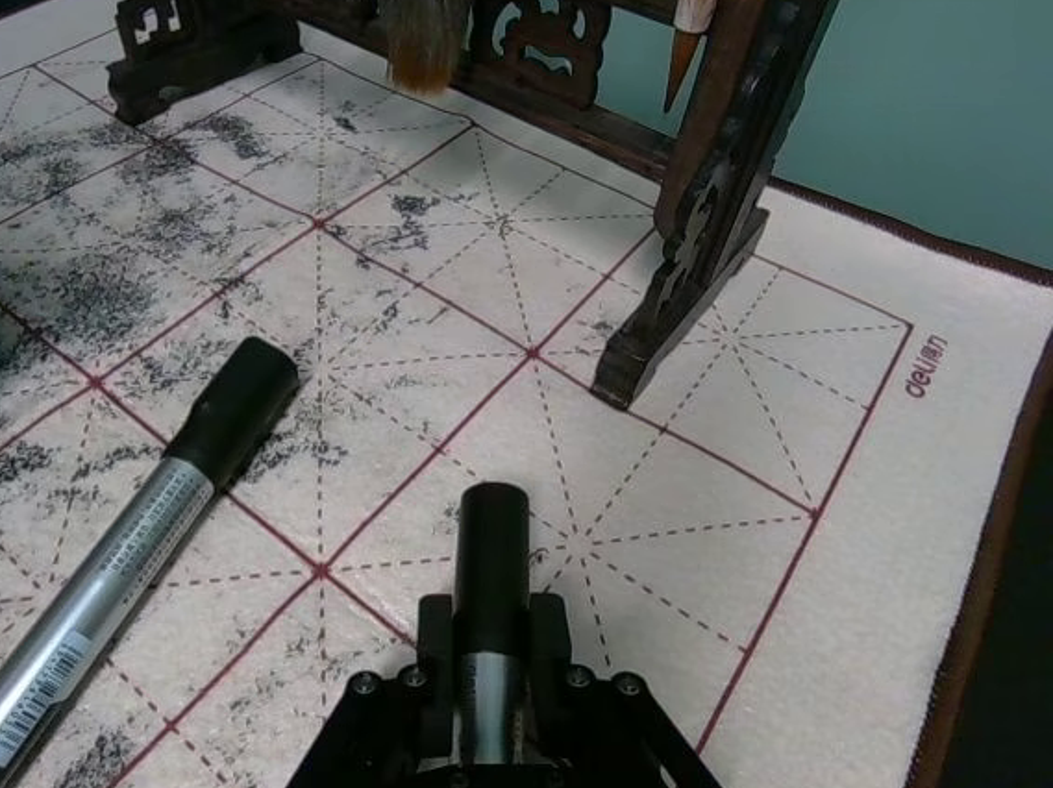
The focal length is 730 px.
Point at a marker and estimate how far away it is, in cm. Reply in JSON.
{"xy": [245, 400], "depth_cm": 20.9}
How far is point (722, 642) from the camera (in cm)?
18.5
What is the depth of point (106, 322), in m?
0.247
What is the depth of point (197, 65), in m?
0.334
